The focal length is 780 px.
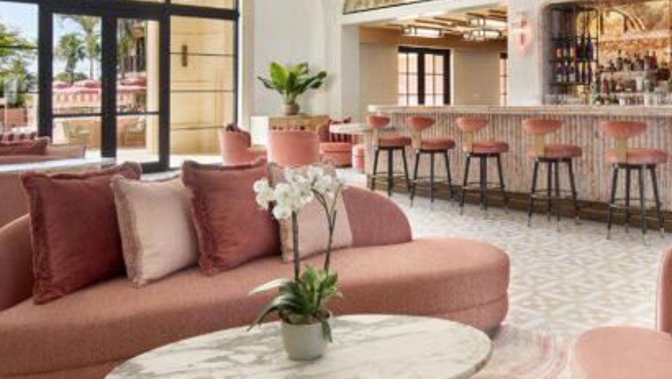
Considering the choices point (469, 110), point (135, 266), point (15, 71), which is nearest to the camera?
point (135, 266)

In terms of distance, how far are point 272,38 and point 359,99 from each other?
186 centimetres

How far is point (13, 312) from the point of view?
3170mm

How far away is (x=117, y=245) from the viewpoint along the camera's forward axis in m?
3.59

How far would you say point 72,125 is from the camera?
12198 millimetres

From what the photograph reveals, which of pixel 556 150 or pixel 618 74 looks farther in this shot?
pixel 618 74

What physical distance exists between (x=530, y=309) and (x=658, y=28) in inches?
284

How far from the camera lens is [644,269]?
5.41 metres

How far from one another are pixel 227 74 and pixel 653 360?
1231 cm

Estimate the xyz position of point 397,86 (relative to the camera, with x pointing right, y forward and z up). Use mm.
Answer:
(1368, 16683, 2147)

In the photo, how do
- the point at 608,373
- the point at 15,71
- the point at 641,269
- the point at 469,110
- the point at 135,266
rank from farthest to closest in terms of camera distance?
the point at 15,71 → the point at 469,110 → the point at 641,269 → the point at 135,266 → the point at 608,373

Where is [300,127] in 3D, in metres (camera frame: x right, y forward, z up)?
(-0.53, 13.62, 1.03)

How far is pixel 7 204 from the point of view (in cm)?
686

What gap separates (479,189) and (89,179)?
638 centimetres

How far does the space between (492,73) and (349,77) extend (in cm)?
648

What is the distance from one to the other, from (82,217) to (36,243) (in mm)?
214

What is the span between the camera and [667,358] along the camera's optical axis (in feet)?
7.23

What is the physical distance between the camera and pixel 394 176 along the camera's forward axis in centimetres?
1067

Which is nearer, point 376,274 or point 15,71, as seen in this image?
point 376,274

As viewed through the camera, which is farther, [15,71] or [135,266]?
[15,71]

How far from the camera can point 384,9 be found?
43.8 ft

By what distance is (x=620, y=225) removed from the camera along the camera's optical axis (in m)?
7.50

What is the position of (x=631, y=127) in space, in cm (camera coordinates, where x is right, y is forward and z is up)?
(269, 685, 56)
